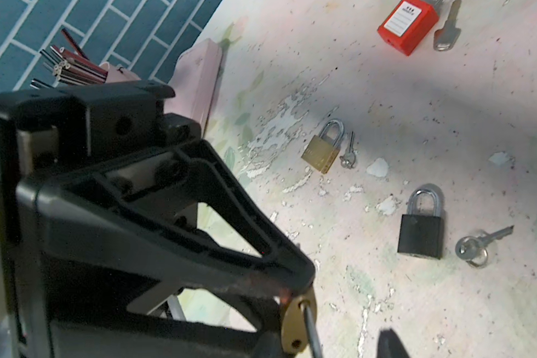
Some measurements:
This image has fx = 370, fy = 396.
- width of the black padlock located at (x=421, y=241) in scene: 1.2 inches
